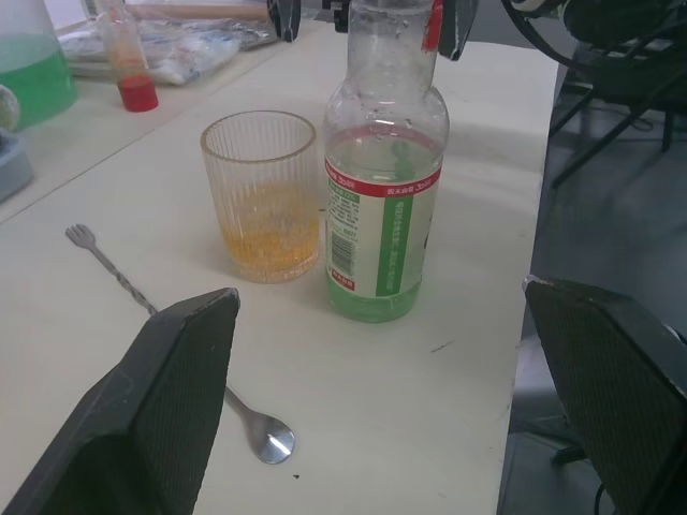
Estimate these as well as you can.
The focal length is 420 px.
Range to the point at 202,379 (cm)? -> It's roughly 7.7 cm from the lens.
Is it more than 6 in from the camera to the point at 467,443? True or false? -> true
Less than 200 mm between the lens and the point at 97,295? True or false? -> false
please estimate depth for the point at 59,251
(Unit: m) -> Looks like 0.305 m.
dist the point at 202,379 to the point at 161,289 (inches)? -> They're about 8.7 in apart.
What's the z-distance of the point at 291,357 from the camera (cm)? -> That's 23.9 cm.
